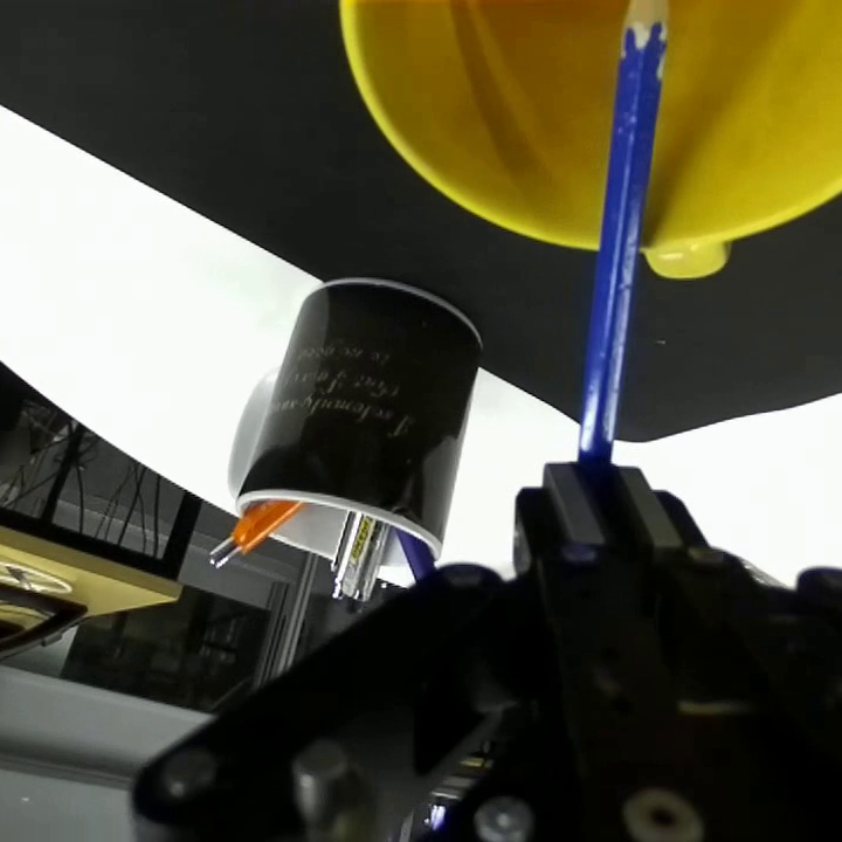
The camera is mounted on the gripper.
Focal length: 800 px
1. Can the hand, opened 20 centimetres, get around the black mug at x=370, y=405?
Yes
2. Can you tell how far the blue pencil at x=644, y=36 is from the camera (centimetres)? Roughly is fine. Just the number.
13
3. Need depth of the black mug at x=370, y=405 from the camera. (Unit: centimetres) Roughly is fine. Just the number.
31
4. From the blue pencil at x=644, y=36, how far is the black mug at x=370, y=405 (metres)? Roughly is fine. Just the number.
0.20
